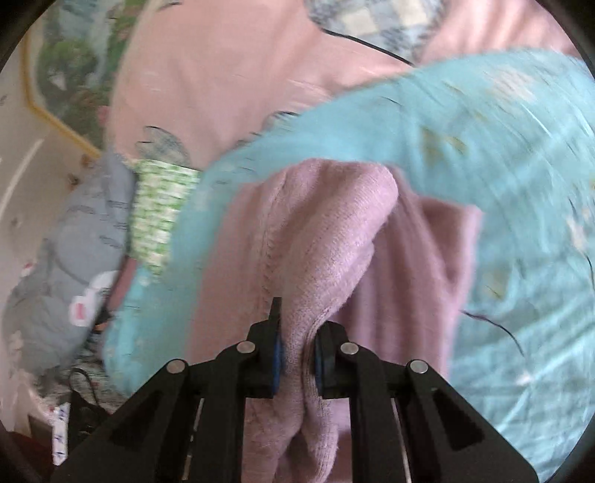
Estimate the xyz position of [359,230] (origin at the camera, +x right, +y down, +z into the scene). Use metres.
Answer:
(0.029, -0.008, 0.104)

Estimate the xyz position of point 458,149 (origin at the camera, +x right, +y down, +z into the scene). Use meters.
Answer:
(0.131, -0.079, 0.140)

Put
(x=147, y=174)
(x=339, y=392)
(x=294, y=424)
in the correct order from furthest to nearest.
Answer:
(x=147, y=174), (x=294, y=424), (x=339, y=392)

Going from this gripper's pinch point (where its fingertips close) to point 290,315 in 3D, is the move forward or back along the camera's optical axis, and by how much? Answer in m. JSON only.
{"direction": "back", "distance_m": 0.035}

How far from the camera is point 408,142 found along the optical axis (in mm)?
179

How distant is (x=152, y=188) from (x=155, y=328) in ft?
1.26

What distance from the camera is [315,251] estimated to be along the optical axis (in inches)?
4.04

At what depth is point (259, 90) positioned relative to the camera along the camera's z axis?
30.0 centimetres

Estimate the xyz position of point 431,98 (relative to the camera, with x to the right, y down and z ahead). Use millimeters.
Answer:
(133, -145, 162)

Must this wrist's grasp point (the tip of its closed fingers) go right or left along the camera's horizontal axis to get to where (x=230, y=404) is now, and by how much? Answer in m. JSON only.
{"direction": "left", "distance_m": 0.019}

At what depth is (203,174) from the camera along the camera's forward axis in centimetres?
51.5

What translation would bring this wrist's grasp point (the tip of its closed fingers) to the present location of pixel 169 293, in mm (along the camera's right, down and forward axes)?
(-302, 75, 351)

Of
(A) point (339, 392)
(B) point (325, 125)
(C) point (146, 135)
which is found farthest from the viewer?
(C) point (146, 135)

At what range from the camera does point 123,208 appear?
560 mm

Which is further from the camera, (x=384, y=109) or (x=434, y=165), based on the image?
(x=384, y=109)

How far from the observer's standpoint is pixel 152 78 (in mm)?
276

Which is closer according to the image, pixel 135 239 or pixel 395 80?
pixel 395 80

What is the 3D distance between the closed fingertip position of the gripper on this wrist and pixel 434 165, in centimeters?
15.5

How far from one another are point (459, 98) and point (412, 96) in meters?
0.05

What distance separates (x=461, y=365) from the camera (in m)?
0.10

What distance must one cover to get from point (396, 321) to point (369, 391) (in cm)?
7.2

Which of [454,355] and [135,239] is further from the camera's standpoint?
[135,239]

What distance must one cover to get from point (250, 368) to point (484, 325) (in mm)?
137

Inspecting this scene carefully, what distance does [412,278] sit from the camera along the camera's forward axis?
0.12 m

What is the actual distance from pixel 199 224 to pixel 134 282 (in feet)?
1.33

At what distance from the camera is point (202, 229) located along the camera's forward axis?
42.1cm

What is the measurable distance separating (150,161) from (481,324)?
0.76m
